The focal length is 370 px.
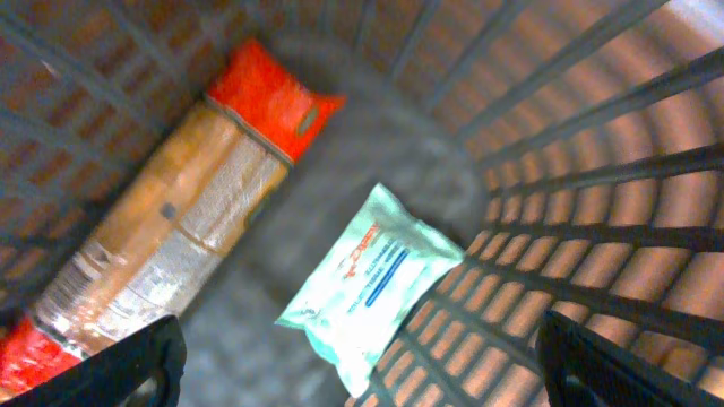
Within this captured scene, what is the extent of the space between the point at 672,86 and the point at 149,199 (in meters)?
0.291

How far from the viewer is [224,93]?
252mm

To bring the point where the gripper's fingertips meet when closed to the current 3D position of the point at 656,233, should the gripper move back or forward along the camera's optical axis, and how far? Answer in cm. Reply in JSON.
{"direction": "forward", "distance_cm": 4.5}

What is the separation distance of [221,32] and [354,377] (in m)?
0.261

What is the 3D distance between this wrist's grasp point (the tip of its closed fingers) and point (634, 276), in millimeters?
113

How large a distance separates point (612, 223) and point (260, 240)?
0.230 m

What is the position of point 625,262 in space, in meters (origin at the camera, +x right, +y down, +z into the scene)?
(0.105, 0.024, 0.146)

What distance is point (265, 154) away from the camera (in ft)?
0.856

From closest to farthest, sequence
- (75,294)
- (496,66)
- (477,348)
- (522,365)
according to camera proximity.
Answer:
(522,365)
(477,348)
(496,66)
(75,294)

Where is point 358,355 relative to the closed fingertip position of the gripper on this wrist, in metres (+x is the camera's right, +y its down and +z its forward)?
(-0.003, 0.076, 0.171)

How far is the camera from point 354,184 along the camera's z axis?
29.9cm

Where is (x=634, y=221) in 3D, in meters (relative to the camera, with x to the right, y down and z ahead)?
(0.116, 0.007, 0.156)

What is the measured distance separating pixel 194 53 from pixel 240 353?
0.722 ft

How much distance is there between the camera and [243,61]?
25.8 centimetres

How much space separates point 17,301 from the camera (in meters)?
0.261

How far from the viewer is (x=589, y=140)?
19.0cm

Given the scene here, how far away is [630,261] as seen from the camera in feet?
0.473

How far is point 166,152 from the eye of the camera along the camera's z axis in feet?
0.826

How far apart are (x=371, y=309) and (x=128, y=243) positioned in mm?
172

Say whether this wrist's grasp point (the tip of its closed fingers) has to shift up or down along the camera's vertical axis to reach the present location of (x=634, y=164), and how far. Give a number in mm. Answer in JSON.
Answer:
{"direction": "up", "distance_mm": 52}

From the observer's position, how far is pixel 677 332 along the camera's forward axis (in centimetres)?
11.3

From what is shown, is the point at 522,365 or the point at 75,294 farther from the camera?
the point at 75,294

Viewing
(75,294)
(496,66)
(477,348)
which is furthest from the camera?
(75,294)

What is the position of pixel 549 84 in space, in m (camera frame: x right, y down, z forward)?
(0.099, -0.064, 0.195)

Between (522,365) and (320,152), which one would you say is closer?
(522,365)

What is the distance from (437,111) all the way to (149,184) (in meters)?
0.214

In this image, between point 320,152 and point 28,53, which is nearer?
point 28,53
